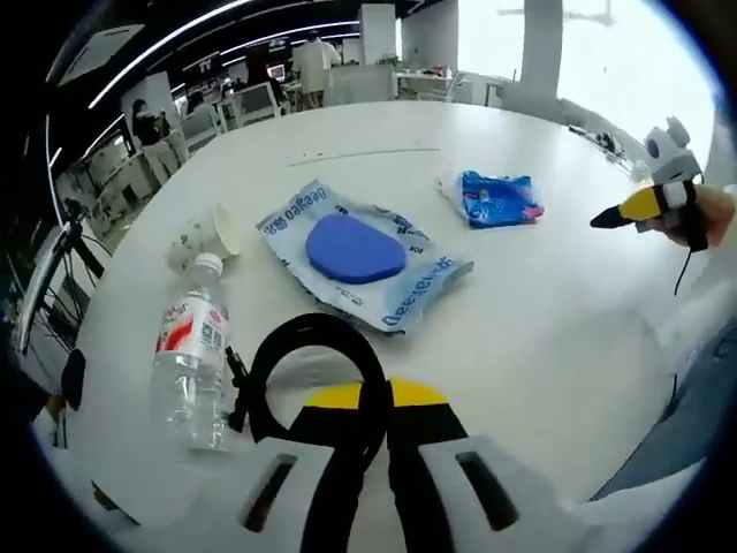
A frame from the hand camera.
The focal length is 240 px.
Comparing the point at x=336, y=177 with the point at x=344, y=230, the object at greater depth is the point at x=336, y=177.
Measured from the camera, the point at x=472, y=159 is 397 millimetres away.
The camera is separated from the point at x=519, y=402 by 139 millimetres.
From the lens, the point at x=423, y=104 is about 775 millimetres away.
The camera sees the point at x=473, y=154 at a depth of 412 millimetres.
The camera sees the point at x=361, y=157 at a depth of 405 millimetres.
